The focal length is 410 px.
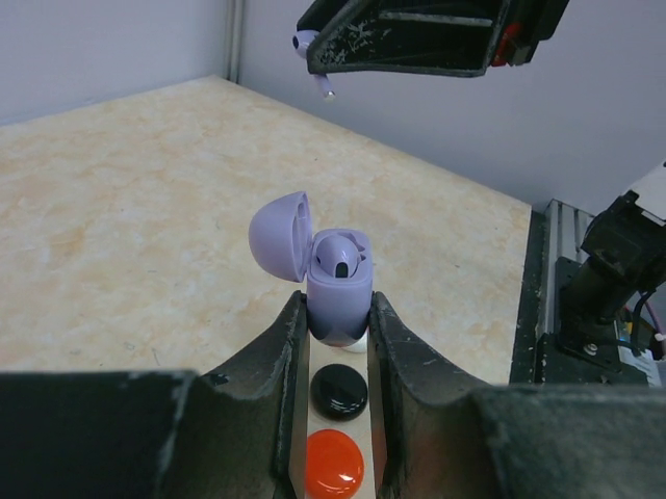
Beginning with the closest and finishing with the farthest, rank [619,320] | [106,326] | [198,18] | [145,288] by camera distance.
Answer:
1. [106,326]
2. [145,288]
3. [619,320]
4. [198,18]

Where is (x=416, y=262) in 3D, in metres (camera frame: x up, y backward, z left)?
(-0.016, -0.517, -0.100)

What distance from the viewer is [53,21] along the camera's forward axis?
55.0 centimetres

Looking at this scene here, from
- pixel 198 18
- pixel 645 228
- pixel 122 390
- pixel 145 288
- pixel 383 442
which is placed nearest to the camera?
pixel 122 390

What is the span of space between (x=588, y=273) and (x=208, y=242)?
1.464ft

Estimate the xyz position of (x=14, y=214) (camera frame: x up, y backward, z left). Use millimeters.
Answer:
(37, -419, 338)

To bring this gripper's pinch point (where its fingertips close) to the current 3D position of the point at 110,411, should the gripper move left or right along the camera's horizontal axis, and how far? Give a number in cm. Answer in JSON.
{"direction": "left", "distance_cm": 1.9}

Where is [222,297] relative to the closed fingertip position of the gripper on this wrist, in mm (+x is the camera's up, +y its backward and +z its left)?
(-28, -249, 115)

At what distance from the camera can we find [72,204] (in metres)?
0.452

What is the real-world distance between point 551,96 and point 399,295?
47.8 cm

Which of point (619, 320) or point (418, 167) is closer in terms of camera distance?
point (619, 320)

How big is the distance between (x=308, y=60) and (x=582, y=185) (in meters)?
0.715

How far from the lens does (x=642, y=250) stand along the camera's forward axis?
0.410 metres

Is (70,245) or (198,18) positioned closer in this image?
(70,245)

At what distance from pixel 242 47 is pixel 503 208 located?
641 mm

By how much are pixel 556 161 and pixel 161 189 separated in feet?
2.152

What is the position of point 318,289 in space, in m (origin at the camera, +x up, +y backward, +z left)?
(-0.011, -0.117, 0.006)

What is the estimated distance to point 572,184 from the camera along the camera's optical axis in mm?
733

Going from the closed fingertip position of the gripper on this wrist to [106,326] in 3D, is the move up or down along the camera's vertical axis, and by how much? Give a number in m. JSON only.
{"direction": "down", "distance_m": 0.046}

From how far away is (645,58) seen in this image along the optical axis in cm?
60.4

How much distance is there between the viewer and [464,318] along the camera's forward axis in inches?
17.97

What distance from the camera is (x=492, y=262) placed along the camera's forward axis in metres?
0.557

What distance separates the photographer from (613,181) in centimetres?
70.4

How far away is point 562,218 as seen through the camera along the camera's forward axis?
0.709m

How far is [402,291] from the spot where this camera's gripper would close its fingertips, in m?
0.329

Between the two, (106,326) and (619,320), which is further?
(619,320)

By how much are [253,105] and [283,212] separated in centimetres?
73.8
